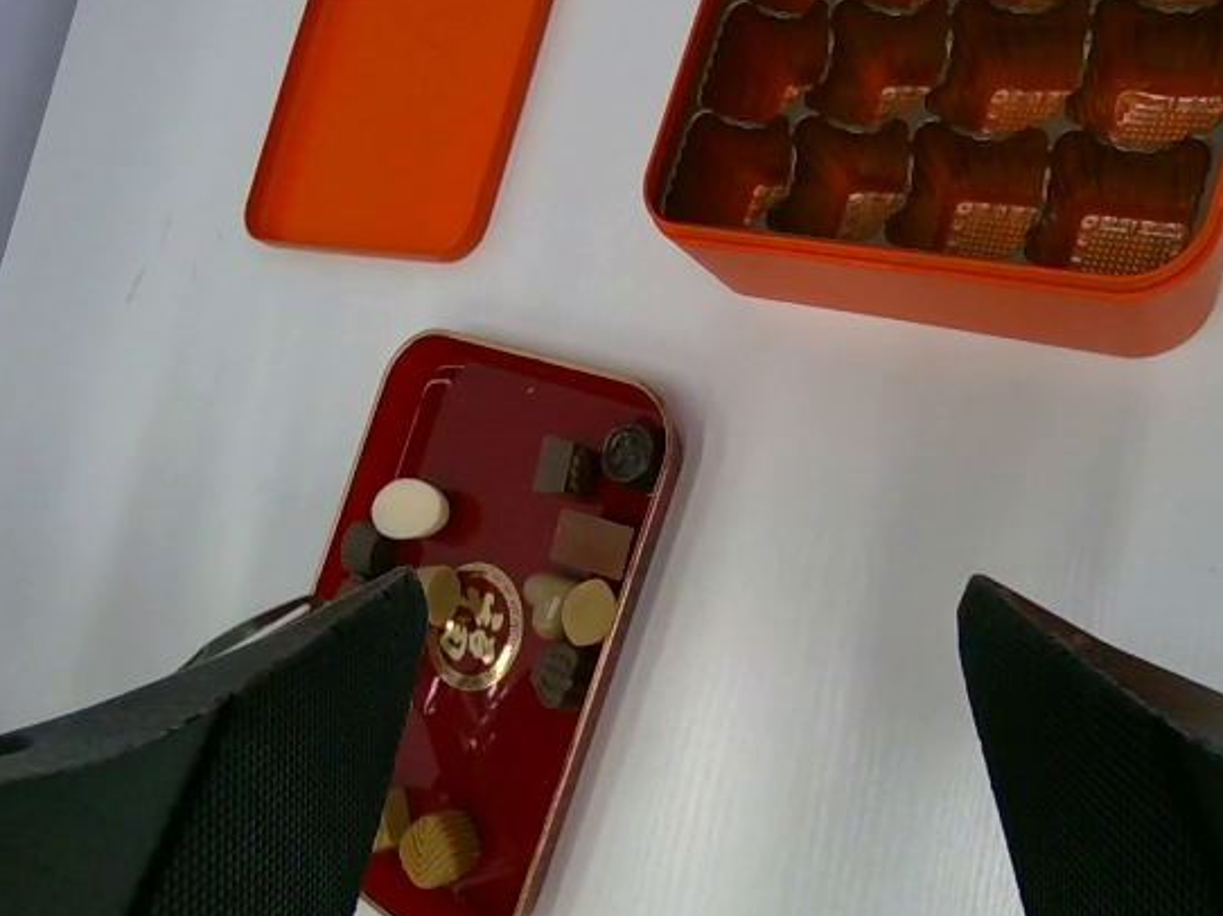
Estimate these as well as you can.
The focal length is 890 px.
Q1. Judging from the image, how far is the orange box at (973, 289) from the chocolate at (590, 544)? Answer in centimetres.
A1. 16.8

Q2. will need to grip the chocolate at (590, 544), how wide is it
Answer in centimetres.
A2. 2.2

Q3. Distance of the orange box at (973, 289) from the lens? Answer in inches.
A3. 10.3

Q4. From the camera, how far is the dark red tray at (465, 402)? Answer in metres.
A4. 0.410

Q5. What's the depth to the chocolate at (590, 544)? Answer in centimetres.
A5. 34.2

